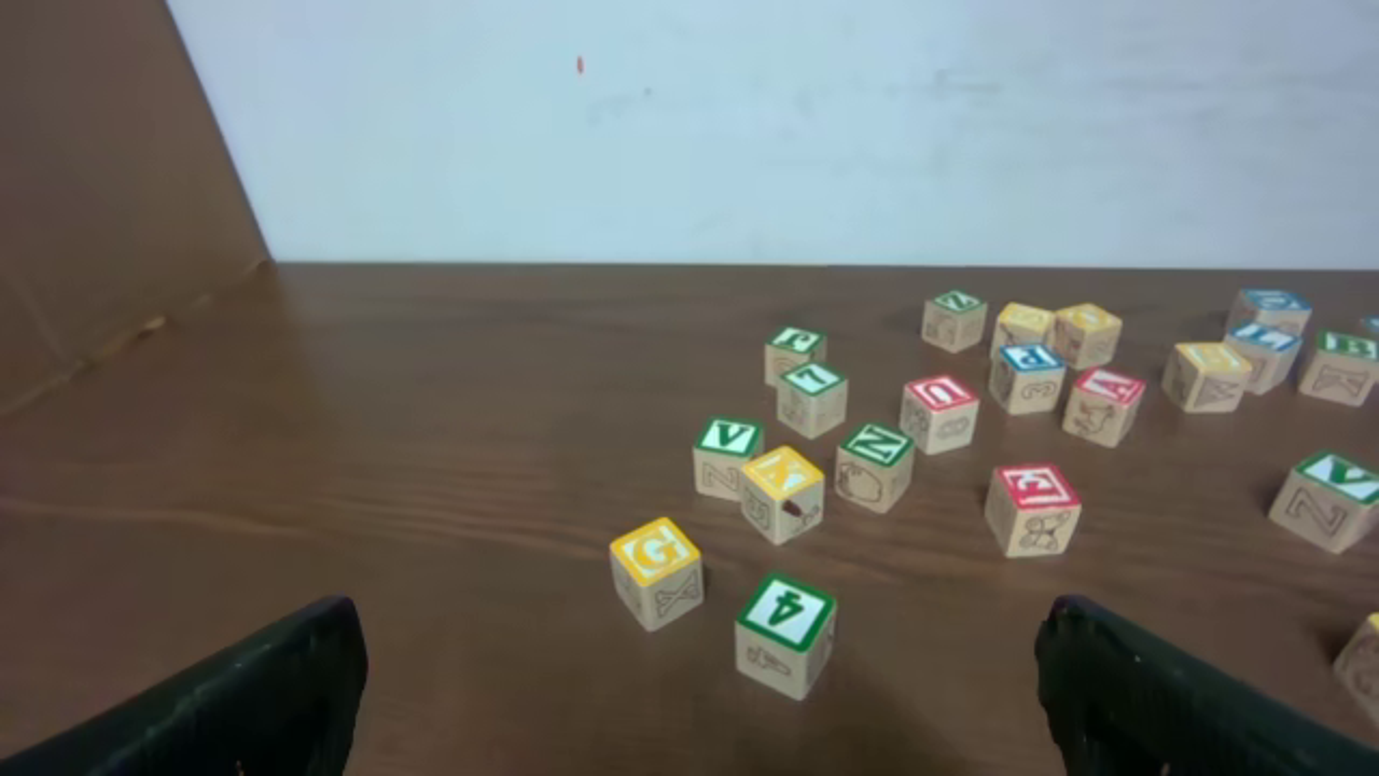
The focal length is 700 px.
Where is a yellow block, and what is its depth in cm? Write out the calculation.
Location: (653, 550)
Edge pixels: (624, 566), (684, 536)
Span in the image = sqrt((684 - 624)^2 + (566 - 536)^2) = 67 px
Actual span: about 2.9 cm
Depth = focal length * actual span / span in the image = 700 * 2.9 / 67 = 30.3 cm
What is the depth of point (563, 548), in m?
0.34
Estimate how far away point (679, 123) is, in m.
0.57
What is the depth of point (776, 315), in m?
0.54
